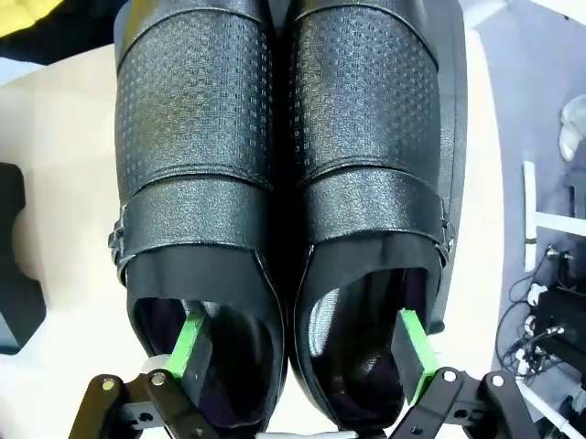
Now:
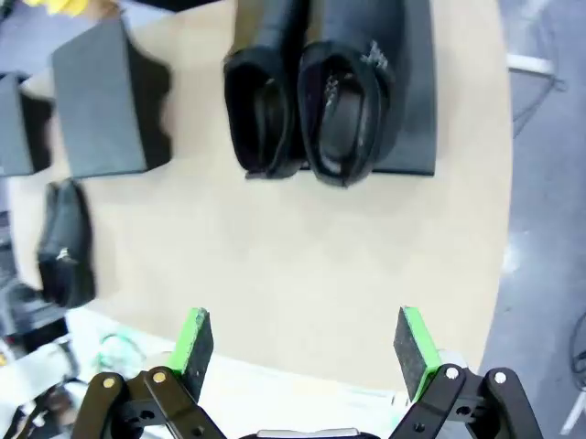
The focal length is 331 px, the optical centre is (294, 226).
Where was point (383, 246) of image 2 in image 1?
hidden
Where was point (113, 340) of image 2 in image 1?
out of view
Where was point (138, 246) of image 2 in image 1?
[38, 413]
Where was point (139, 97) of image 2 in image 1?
out of view
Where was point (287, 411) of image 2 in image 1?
out of view
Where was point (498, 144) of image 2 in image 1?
[489, 240]
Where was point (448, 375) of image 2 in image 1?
on the gripper
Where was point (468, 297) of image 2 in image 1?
hidden
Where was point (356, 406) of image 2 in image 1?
out of view
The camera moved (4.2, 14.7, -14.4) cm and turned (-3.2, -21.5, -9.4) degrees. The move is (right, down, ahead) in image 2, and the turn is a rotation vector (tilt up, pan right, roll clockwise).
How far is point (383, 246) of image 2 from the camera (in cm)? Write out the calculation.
In image 1: hidden, so can't triangulate
Estimated depth ~ 42.5 cm
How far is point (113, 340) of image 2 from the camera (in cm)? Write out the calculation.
In image 1: out of view, so can't triangulate
Estimated depth ~ 84.6 cm
